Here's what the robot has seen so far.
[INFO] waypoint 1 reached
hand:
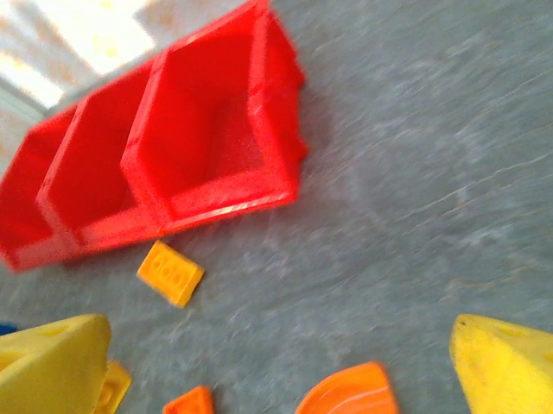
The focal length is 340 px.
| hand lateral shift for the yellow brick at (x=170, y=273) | 0.091m to the left |
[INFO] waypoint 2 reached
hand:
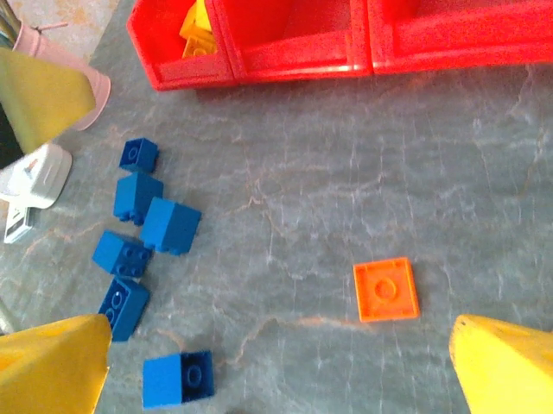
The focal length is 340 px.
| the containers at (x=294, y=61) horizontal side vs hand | right |
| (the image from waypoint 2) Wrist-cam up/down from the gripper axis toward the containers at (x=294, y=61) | up |
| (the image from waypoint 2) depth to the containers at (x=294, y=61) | 0.250m |
